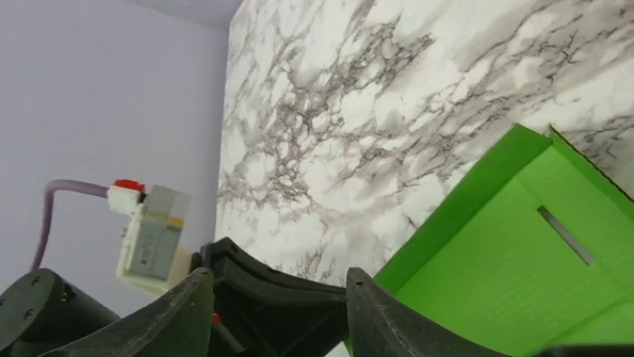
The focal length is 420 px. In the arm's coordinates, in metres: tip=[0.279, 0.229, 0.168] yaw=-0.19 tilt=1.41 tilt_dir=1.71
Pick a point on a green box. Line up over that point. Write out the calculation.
Green box: at (519, 264)
Going straight down, the gripper lands at: (543, 302)
Gap right in the picture ≈ -0.007 m
Gap up in the picture ≈ 0.021 m
Picture right, in the arm's axes = (cos(yaw), sin(yaw)) = (cos(-0.19), sin(-0.19)) = (0.982, -0.189)
Picture up, in the arm's axes = (-sin(yaw), cos(yaw)) = (0.189, 0.982)
Move = gap right × picture right + gap up × picture up = -0.007 × (0.982, -0.189) + 0.021 × (0.189, 0.982) = (-0.003, 0.022) m
New position = tip + move = (0.279, 0.229) + (-0.003, 0.022) = (0.276, 0.251) m
Distance to move = √((-0.003)² + 0.022²) = 0.022 m
Lined up to begin with (within 0.02 m)? 0.022 ≥ 0.02, so no
